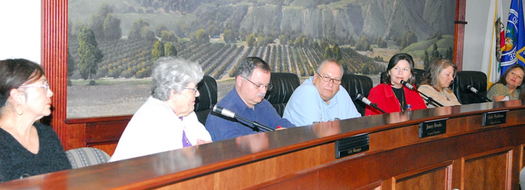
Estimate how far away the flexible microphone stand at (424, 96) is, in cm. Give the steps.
Edge pixels: (400, 80), (440, 106)
Real span parallel to the image plane ≈ 31.8 cm
Span in the image = √((440 − 400)² + (106 − 80)²) = 48 px
Focal length ≈ 470 px
Distance = focal length × real span ÷ span in the image = 470 × 31.8 ÷ 48 = 311.4 cm
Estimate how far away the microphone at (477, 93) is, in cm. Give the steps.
Edge pixels: (467, 85), (490, 101)
Real span parallel to the image plane ≈ 22.1 cm
Span in the image = √((490 − 467)² + (101 − 85)²) = 28 px
Distance = focal length × real span ÷ span in the image = 470 × 22.1 ÷ 28 = 371.0 cm
